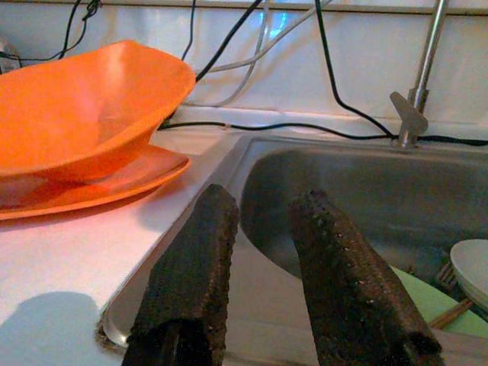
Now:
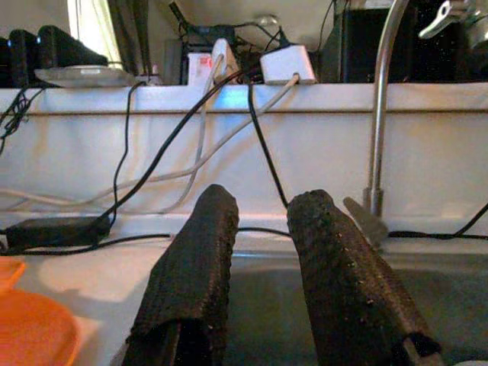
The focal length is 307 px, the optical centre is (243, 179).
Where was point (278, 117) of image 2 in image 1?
[336, 15]
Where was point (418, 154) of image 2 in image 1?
[470, 60]
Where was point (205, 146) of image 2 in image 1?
[265, 39]
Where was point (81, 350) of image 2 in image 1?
[182, 173]
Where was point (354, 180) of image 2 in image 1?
[401, 82]
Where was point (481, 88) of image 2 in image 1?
out of view
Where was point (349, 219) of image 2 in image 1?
on the gripper
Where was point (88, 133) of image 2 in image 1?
[155, 23]
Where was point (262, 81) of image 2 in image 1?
out of view
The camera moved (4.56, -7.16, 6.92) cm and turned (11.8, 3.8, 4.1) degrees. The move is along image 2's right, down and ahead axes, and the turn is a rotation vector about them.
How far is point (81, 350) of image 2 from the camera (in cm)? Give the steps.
Match in image 1: (182, 173)
Lens distortion: small
Corrected for the turn = (182, 173) rotated by (-11.8, -3.8, -4.1) degrees = (161, 243)
Parallax in y = 243 - 350 = -107 px
Pixels from centre = 243 - 179 = 64 px
Depth = (focal length · move down - pixels from centre · move ahead) / parallax = (307 · (-7.16) - 64 · 6.92) / (-107) = (-2198.12 - 442.88) / (-107) = -2641 / (-107) = 24.7 cm
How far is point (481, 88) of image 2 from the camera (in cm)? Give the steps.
Match in image 1: out of view, so can't triangulate
Depth ≈ 42.7 cm
